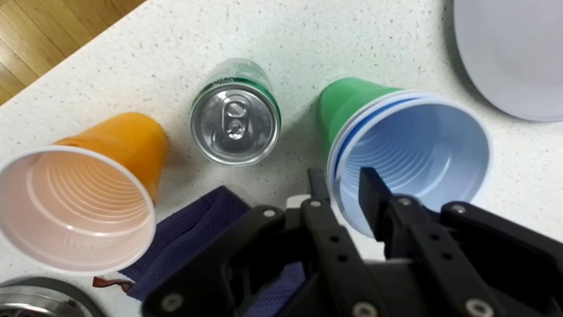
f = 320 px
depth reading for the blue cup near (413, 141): 235mm.
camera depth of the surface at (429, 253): 90mm.
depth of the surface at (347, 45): 278mm.
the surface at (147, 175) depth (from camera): 208mm.
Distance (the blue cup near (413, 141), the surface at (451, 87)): 110mm.
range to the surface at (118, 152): 193mm.
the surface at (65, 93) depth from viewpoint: 271mm.
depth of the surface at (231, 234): 109mm.
